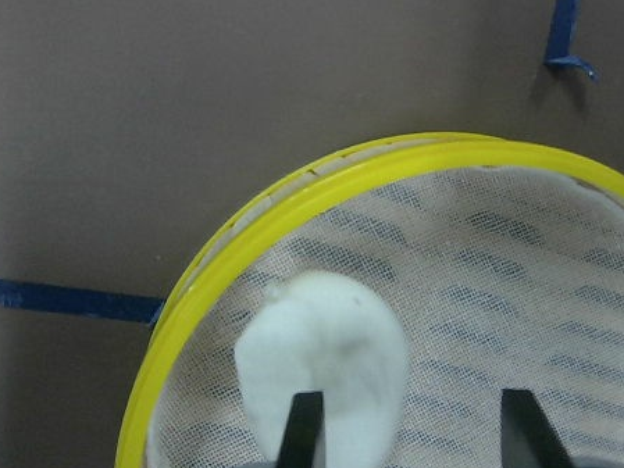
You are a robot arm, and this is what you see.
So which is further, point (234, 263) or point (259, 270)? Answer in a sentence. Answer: Between point (259, 270) and point (234, 263), the one that lies farther from the camera is point (259, 270).
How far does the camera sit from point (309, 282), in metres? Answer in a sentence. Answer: The camera is separated from point (309, 282) by 0.218 m.
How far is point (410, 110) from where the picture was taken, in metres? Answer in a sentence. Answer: Seen from the camera, point (410, 110) lies at a depth of 0.248 m.
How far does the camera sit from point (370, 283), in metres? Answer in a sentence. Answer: Seen from the camera, point (370, 283) lies at a depth of 0.227 m.
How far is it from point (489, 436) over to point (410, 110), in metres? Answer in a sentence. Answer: The distance from point (489, 436) to point (410, 110) is 0.128 m.
